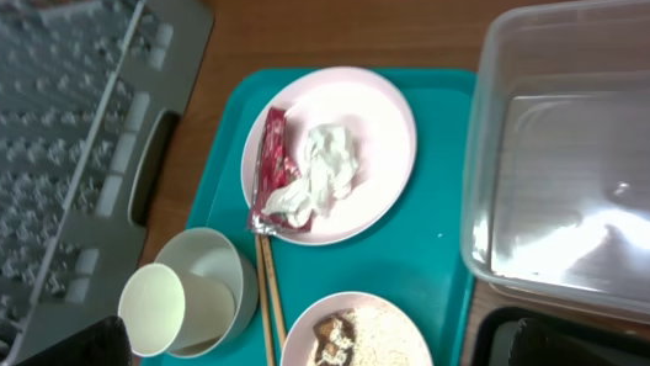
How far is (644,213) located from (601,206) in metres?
0.03

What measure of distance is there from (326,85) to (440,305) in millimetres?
246

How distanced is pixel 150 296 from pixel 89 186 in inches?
6.63

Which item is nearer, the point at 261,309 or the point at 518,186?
the point at 518,186

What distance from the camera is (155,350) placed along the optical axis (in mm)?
320

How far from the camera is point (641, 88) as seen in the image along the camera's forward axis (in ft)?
1.04

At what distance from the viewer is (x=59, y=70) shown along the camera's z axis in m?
0.62

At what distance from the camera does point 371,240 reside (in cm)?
36.9

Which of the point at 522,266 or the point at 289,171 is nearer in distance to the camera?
the point at 522,266

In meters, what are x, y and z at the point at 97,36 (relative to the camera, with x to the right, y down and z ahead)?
(-0.337, -0.217, 0.587)

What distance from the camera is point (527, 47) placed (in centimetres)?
29.5

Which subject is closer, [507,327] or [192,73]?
[507,327]

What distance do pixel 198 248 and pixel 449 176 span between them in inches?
10.32

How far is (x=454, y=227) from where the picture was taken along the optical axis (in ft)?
1.13

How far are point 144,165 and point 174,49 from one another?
0.503 ft

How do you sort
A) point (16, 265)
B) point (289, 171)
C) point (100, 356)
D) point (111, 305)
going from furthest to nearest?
point (16, 265) > point (111, 305) > point (289, 171) > point (100, 356)

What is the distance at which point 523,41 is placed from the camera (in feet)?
0.94

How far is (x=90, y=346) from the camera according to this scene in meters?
0.08

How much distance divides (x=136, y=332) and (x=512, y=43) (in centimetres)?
37.7

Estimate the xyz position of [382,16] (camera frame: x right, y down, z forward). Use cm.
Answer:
(6.4, -18.6, 45.1)

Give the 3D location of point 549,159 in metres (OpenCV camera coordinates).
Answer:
(0.183, -0.019, 0.327)

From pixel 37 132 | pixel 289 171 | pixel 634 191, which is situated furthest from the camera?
pixel 37 132

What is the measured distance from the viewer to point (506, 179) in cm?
33.4
